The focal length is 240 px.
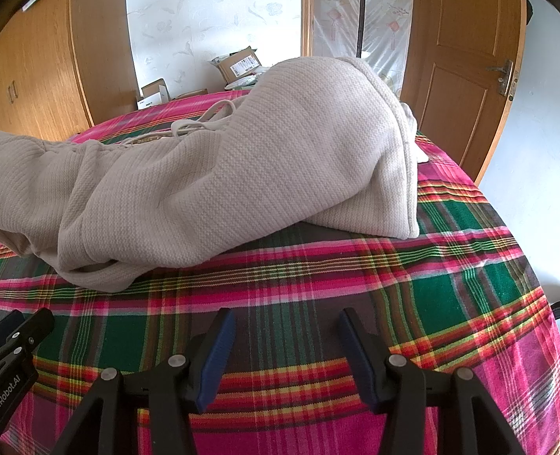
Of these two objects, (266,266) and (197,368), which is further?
(266,266)

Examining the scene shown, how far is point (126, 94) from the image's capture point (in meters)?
0.960

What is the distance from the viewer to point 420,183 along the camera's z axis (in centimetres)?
22.7

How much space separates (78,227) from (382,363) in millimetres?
188

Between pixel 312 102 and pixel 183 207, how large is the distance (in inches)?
3.83

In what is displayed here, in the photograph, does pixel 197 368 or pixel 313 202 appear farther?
pixel 313 202

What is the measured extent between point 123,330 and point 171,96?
4.787 ft

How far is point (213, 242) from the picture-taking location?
0.142 meters

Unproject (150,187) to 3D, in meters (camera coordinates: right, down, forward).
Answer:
(-0.078, -0.026, 0.131)

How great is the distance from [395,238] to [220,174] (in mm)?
136

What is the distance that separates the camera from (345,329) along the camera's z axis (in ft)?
0.357

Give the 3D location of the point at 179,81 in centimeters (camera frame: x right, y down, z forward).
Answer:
(-58.0, -85.9, 112.6)

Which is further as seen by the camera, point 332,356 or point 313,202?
point 313,202

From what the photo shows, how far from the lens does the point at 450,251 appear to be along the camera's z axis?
16.2 centimetres

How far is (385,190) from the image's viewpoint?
0.156m

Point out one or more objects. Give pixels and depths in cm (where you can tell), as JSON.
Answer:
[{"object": "drawstring", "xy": [207, 120]}, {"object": "plaid cloth", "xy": [427, 290], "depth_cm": 14.0}, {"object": "door", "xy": [466, 73]}, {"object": "wooden wardrobe", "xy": [34, 65]}]

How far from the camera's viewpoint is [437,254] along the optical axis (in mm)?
161

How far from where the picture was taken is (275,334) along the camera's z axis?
0.126m
